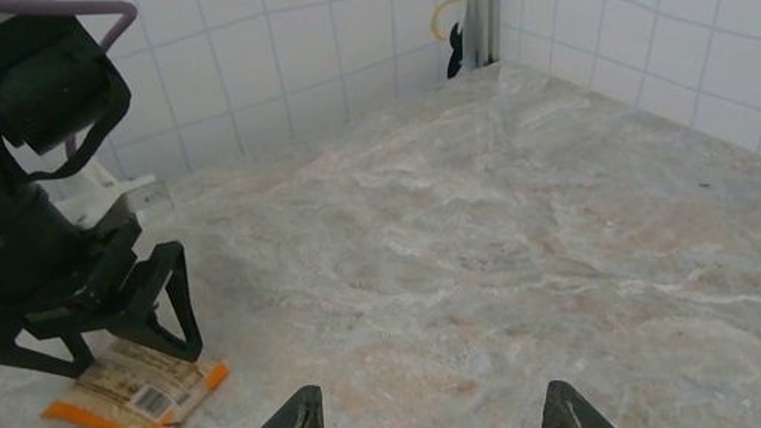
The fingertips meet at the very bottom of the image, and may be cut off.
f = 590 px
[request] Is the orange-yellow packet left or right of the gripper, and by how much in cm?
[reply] About 18.5 cm left.
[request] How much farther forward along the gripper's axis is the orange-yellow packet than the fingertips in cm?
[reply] 20.7 cm from the fingertips.
